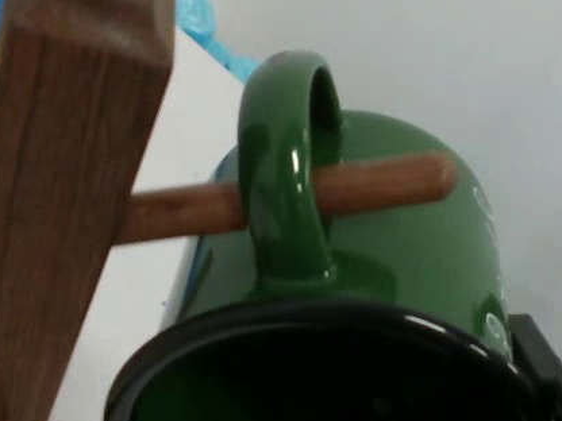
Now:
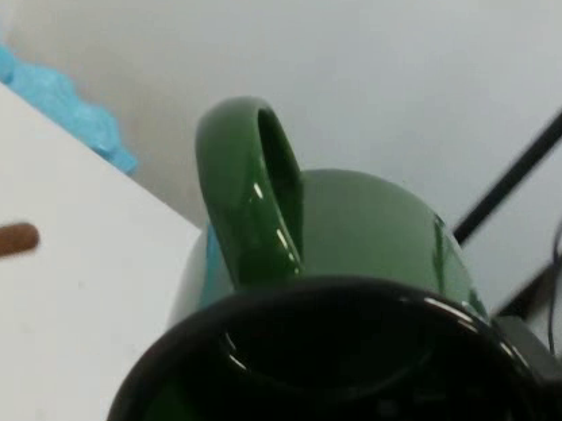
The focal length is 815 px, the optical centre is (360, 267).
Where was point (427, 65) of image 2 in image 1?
out of view
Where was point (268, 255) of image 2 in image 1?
moved
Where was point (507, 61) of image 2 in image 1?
out of view
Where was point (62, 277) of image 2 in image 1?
hidden
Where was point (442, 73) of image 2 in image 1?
out of view
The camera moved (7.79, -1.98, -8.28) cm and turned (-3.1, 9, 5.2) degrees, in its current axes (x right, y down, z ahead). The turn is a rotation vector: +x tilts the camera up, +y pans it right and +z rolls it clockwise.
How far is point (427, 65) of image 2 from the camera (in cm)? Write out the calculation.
Match in image 1: out of view, so can't triangulate
Depth ≈ 92.7 cm
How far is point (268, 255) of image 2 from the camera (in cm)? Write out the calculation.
Match in image 1: it moved, so can't triangulate
Depth ≈ 14.0 cm
